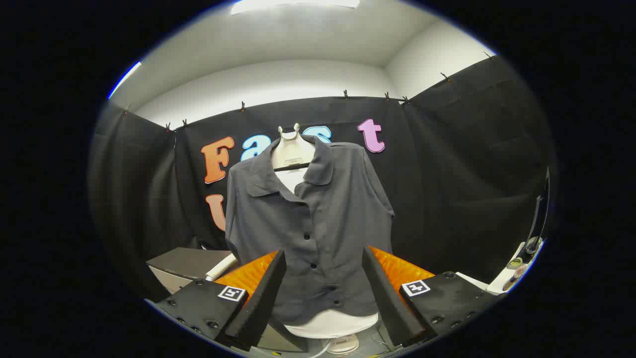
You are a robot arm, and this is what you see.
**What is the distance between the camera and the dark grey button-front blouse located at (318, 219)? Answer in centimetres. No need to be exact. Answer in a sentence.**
The dark grey button-front blouse located at (318, 219) appears at a camera distance of 41 centimetres.

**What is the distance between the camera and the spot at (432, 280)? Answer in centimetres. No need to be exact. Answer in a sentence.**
The spot at (432, 280) appears at a camera distance of 6 centimetres.

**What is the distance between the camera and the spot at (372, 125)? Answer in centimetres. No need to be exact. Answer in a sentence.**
The spot at (372, 125) appears at a camera distance of 113 centimetres.

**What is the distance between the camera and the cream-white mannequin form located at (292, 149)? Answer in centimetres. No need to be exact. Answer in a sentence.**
The cream-white mannequin form located at (292, 149) appears at a camera distance of 46 centimetres.

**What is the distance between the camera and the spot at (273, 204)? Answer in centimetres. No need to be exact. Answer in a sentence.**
The spot at (273, 204) appears at a camera distance of 41 centimetres.

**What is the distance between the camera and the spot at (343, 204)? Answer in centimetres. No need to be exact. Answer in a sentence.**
The spot at (343, 204) appears at a camera distance of 42 centimetres.

